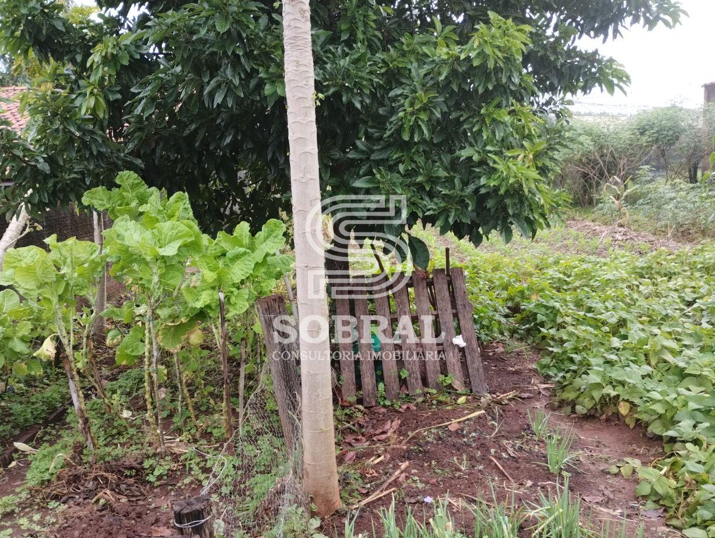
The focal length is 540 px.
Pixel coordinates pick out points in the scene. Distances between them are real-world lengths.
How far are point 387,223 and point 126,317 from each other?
1.83m

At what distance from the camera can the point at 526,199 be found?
11.9ft

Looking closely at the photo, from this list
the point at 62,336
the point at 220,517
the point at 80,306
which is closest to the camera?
the point at 220,517

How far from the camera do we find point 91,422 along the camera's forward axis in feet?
13.0

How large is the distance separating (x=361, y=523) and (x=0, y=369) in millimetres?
2978

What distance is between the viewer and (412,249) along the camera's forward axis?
4041mm

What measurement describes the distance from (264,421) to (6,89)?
9068 mm

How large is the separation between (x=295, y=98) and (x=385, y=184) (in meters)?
1.13

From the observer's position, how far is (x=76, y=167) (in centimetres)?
398

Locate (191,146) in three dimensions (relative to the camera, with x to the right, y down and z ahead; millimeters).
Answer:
(-1364, -1006, 4451)

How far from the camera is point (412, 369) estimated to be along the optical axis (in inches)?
172

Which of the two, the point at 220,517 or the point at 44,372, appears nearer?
the point at 220,517

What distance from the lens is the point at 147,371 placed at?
11.6 feet

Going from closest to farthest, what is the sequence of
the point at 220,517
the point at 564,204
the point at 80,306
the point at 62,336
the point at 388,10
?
the point at 220,517
the point at 62,336
the point at 388,10
the point at 564,204
the point at 80,306

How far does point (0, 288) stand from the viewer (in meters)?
6.07

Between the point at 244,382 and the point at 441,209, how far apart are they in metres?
1.93

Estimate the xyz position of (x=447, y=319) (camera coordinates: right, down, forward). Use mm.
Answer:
(755, 429, 4534)

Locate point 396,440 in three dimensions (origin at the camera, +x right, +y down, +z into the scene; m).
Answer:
(0.27, 1.16, 3.64)

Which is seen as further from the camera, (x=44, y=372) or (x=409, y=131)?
(x=44, y=372)

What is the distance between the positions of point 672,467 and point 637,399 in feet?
2.01

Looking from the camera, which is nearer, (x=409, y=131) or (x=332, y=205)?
(x=409, y=131)

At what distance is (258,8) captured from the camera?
3.72m

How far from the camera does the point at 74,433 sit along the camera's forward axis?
13.0 feet
